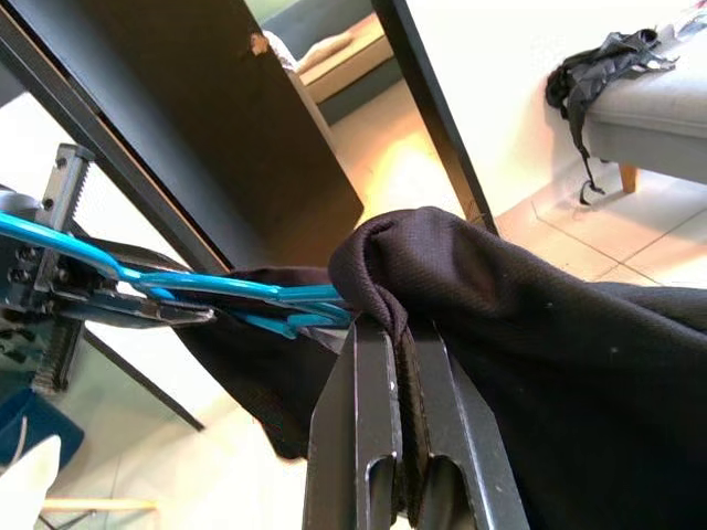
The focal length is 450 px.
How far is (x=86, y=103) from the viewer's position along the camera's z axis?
94.4 centimetres

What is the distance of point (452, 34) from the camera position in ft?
3.433

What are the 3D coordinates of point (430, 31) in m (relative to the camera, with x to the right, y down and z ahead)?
(0.181, -0.527, 1.035)

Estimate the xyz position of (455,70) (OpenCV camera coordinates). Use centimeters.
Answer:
(25.0, -45.6, 107.9)

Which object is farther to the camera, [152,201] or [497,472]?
[152,201]

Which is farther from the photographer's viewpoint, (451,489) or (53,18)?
(53,18)

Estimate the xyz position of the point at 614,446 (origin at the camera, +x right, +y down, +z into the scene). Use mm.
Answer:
(63, 45, 106)

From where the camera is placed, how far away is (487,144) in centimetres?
116.4

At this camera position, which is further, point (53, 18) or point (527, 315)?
point (53, 18)

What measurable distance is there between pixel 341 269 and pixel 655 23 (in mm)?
1388

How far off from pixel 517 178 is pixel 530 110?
0.575ft

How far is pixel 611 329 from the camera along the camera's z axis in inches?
3.53

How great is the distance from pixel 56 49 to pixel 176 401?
887mm

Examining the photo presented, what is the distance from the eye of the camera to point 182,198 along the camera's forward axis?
110.1cm

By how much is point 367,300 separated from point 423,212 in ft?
0.104

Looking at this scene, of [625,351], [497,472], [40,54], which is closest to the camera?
[497,472]

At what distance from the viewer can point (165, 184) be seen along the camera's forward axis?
1067 millimetres

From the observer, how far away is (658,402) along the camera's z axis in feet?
0.300

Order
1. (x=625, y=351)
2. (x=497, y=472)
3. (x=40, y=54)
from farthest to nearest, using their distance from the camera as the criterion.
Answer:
1. (x=40, y=54)
2. (x=625, y=351)
3. (x=497, y=472)

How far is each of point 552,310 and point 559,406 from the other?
0.027 m

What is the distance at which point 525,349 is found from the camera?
0.097m

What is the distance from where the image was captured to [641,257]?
1.020 metres

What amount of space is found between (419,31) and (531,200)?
54.6cm
